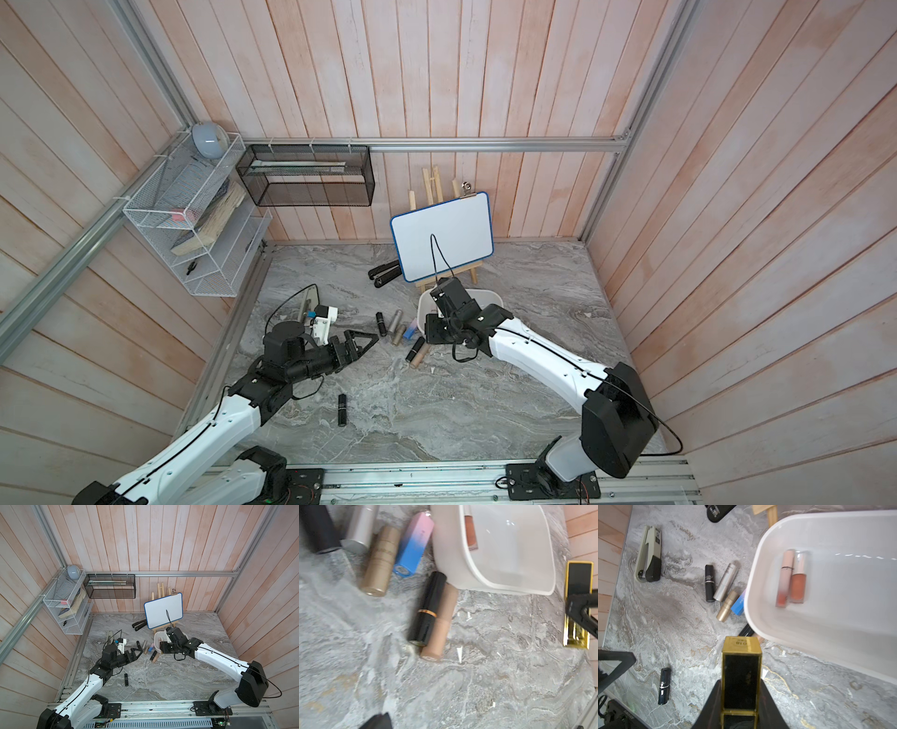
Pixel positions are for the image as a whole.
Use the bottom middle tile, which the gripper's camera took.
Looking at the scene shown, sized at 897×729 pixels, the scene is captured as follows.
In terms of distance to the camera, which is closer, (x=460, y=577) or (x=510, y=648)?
(x=460, y=577)

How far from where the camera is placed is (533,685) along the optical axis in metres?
0.420

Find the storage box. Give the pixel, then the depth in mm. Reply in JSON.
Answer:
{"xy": [450, 550], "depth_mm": 261}

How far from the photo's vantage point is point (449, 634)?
30.3 cm

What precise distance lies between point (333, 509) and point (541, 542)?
0.320 m

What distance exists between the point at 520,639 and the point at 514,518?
204 mm

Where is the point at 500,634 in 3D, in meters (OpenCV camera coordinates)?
(0.081, 0.025, 0.370)

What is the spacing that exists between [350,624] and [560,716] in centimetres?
43.3

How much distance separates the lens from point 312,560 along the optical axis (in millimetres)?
216

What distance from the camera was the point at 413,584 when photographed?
0.276 meters

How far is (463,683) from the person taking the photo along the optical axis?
30.9 centimetres

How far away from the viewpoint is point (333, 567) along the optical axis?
8.88 inches

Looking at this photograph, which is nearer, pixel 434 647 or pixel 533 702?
pixel 434 647

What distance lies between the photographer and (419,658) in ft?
0.889

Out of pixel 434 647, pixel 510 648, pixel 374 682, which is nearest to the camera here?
pixel 374 682

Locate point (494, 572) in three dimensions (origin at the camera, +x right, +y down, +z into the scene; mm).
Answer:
(75, -65, 374)

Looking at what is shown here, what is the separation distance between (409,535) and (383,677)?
130 mm

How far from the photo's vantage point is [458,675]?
0.999ft
